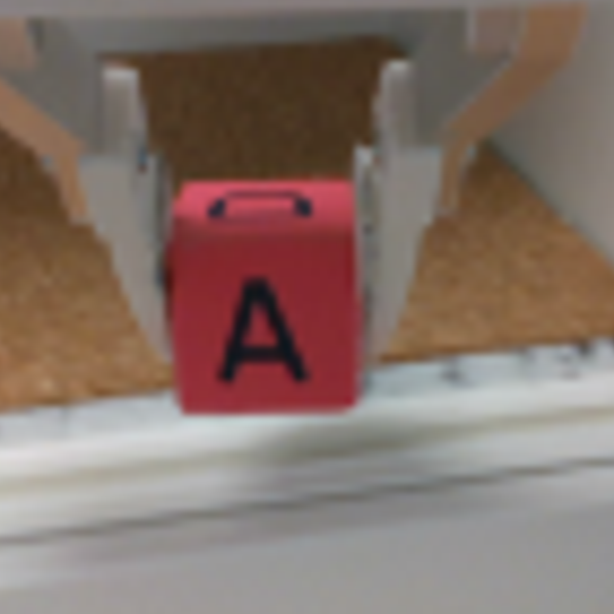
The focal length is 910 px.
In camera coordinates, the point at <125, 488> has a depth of twenty-two centimetres.
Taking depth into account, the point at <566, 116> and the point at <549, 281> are seven centimetres apart.
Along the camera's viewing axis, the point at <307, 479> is twenty-two centimetres out.
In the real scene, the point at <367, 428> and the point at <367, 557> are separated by three centimetres, point to point.
